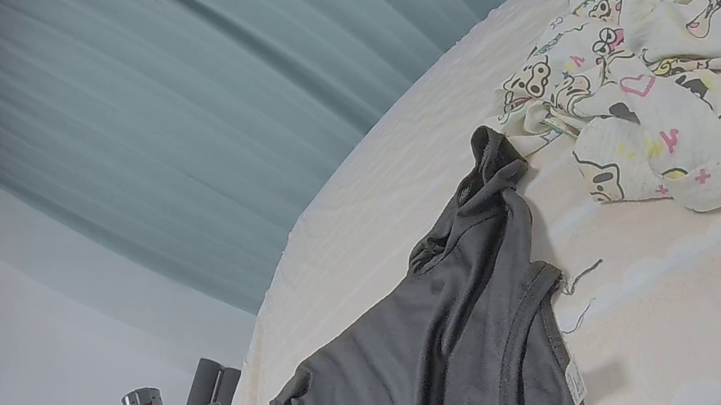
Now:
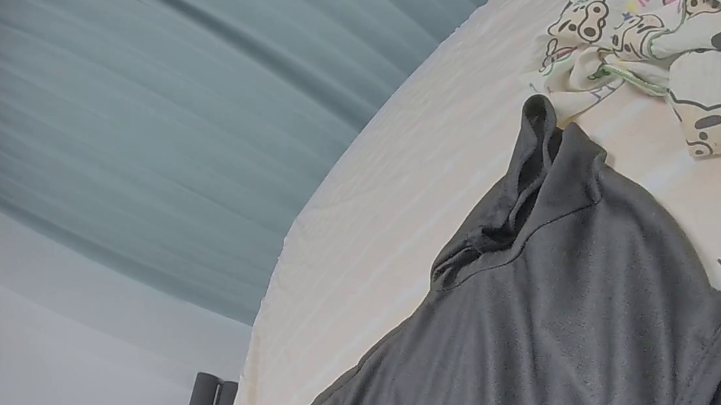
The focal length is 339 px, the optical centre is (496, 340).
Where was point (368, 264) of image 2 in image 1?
[361, 269]
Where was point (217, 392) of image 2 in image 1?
[218, 377]
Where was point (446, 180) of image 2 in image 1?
[428, 201]
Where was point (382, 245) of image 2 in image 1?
[373, 253]
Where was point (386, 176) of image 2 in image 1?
[382, 188]
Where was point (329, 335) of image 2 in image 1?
[326, 328]
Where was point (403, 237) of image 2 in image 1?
[391, 248]
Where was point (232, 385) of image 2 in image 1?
[234, 371]
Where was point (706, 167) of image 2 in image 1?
[606, 211]
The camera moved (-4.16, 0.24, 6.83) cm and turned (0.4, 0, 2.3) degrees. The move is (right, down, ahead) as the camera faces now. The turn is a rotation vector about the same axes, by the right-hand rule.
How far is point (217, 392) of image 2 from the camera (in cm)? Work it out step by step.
Same point in image 1: (218, 377)
Lens distortion: too large to triangulate
Depth by eye ~ 182.8 cm
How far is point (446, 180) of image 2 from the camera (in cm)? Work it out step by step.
Same point in image 1: (428, 201)
Lens distortion: too large to triangulate
Depth by eye ~ 36.0 cm
